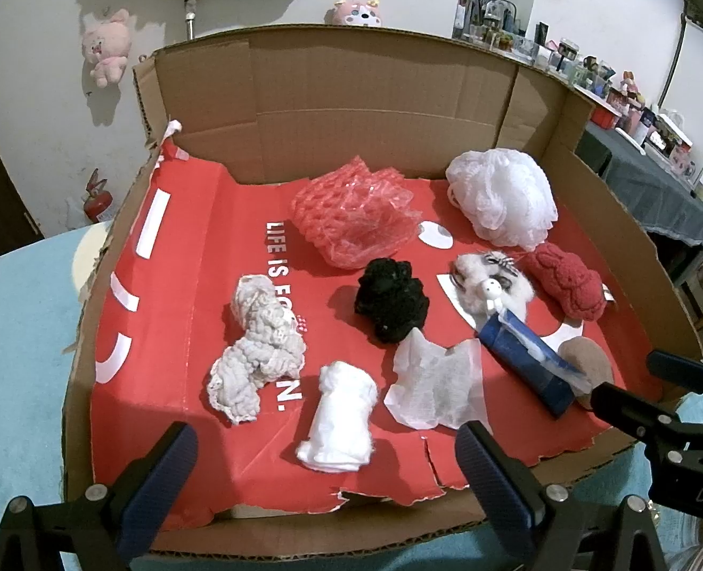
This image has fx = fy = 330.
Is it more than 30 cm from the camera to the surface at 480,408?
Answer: no
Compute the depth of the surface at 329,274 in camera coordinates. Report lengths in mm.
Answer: The surface at 329,274 sits about 205 mm away.
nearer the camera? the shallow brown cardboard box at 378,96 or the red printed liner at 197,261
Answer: It looks like the red printed liner is nearer.
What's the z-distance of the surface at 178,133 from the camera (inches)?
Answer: Approximately 8.2 in.
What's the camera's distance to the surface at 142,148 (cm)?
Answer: The surface at 142,148 sits about 92.6 cm away.
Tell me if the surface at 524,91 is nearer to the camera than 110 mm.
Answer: no
